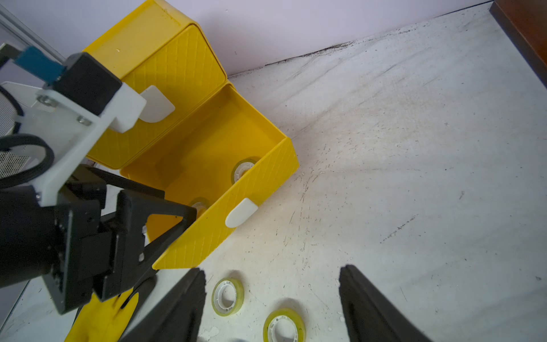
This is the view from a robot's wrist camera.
Any idea how wide the yellow tape roll at <225, 309> is? Answer: around 47 millimeters
